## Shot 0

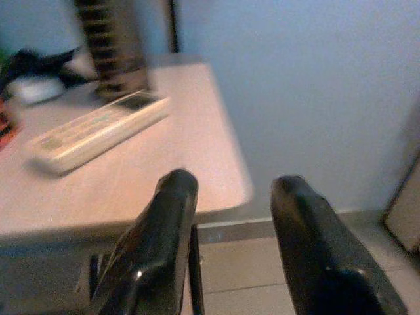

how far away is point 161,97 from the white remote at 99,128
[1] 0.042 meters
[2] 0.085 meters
[2] 0.085 meters

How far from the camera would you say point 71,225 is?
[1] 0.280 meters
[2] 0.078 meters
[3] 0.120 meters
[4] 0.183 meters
[4] 0.183 meters

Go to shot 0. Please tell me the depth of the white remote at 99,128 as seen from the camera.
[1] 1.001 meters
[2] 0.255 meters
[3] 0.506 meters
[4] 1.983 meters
[2] 0.255 meters

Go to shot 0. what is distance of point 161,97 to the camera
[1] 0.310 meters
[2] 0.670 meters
[1] 0.310 meters

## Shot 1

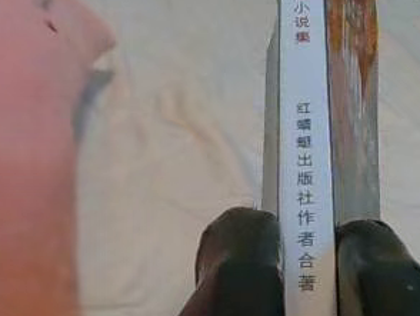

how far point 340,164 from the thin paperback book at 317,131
0.008 meters

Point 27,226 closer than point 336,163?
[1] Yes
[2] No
[2] No

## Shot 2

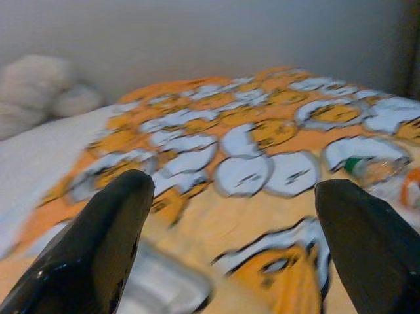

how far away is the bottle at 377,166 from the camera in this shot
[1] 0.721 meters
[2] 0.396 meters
[2] 0.396 meters

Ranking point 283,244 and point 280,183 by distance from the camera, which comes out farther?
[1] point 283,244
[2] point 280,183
[2] point 280,183

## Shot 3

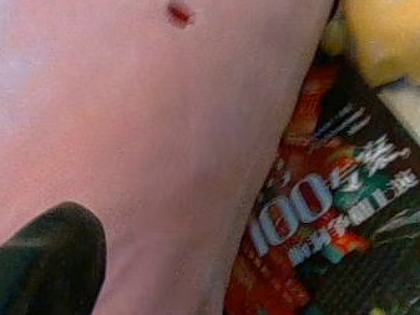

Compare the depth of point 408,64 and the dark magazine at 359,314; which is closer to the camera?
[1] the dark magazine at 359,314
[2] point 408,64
[1] the dark magazine at 359,314

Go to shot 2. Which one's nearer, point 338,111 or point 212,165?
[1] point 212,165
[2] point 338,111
[1] point 212,165

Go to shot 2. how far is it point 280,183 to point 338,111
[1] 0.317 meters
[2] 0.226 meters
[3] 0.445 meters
[1] 0.317 meters

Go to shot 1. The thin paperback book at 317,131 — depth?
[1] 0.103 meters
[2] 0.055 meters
[1] 0.103 meters

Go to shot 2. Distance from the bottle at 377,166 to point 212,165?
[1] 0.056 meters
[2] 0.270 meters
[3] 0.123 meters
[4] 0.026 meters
[2] 0.270 meters

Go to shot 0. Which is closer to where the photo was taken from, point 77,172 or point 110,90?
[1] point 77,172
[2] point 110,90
[1] point 77,172

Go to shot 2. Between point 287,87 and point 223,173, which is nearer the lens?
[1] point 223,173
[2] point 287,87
[1] point 223,173

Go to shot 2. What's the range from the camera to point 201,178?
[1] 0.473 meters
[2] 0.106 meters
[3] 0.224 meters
[1] 0.473 meters

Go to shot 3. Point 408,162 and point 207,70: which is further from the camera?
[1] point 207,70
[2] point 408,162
[2] point 408,162

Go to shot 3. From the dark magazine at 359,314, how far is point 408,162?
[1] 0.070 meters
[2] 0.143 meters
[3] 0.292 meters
[1] 0.070 meters

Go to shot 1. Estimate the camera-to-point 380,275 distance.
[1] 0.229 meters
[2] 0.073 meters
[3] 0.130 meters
[2] 0.073 meters

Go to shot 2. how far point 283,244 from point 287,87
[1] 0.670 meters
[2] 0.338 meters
[1] 0.670 meters

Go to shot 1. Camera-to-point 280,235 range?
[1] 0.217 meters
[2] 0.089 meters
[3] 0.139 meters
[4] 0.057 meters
[2] 0.089 meters

